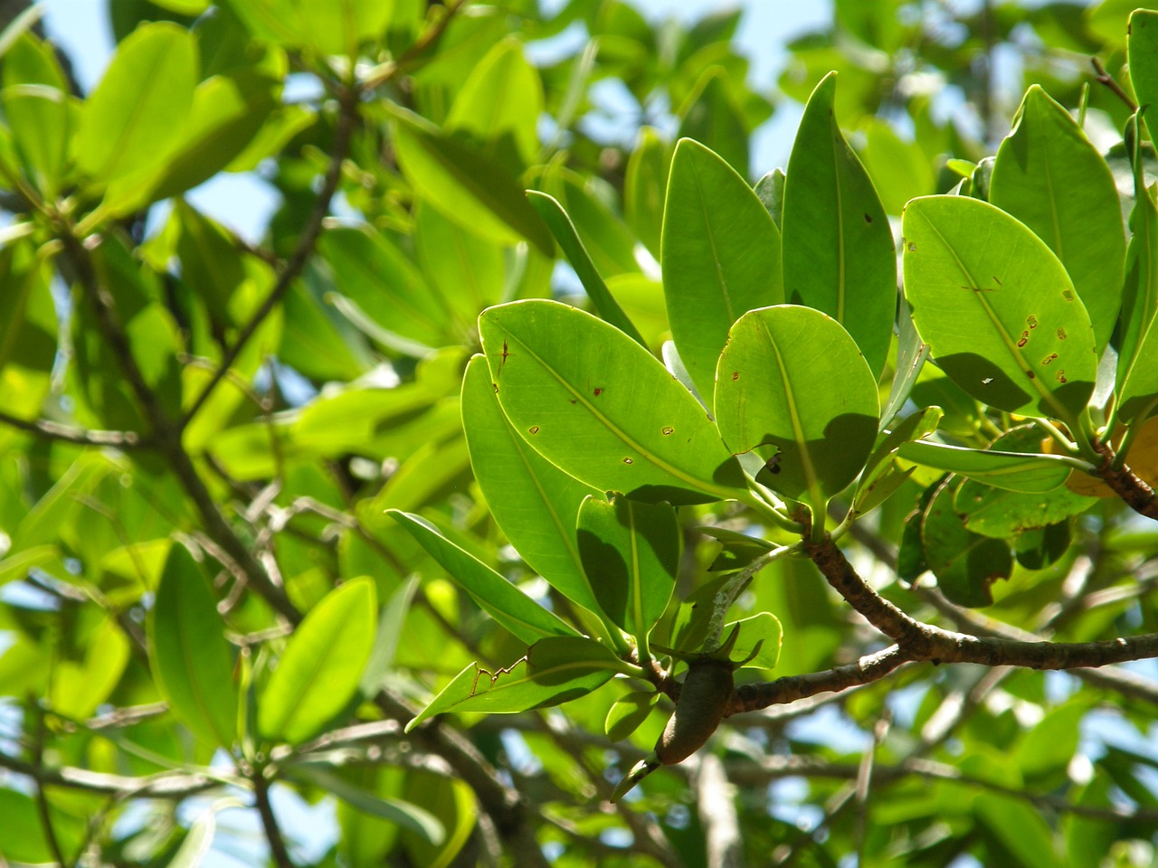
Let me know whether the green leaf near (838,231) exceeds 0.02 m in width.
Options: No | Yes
Yes

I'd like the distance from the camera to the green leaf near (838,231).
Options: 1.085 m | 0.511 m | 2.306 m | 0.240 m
0.511 m

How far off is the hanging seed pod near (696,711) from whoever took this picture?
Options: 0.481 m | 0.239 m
0.481 m

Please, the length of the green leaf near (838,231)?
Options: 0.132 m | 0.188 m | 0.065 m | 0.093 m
0.093 m

